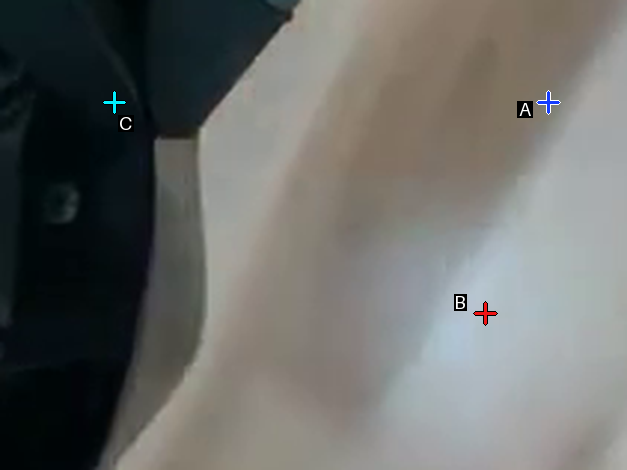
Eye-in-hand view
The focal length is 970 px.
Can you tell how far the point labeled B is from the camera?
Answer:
I'd say 0.204 m.
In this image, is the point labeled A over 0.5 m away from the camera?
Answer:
no
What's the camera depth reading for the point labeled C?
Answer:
The camera is 0.094 m from the point labeled C.
